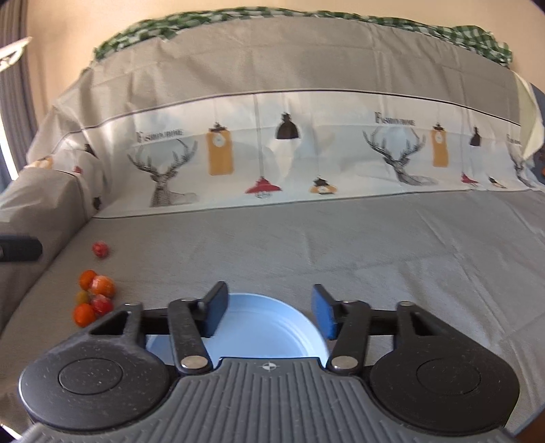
> Which of these is closer to the viewer: point (369, 57) or point (93, 307)?
point (93, 307)
> What is the depth value of point (352, 32)? [inches] Roughly is fine. Digits only.
19
> At what distance from the camera does point (141, 90) appear? [inches] Roughly is fine. Digits only.
21
> From the camera, how far is point (465, 285)? [inches] Roughly is fine. Digits only.
12
> what is distance of point (96, 299) to the camera
[inches] Roughly is fine. Digits only.
12
> Tell me how far into the scene point (286, 77) sits, measured from the camera. [inches] Roughly is fine. Digits only.
21
